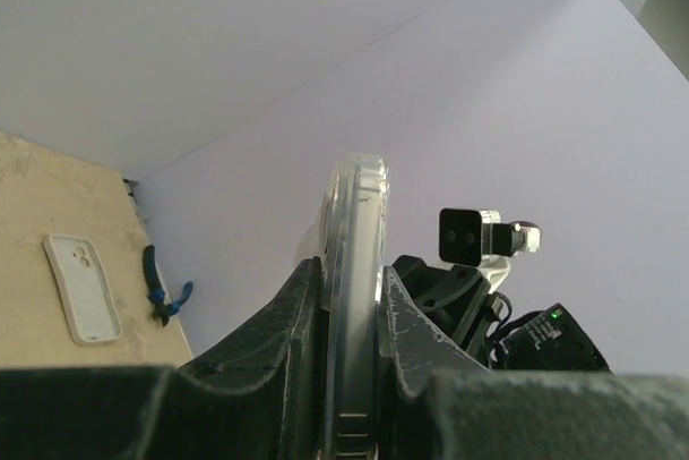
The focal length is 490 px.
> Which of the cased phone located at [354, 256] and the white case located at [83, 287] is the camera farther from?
white case
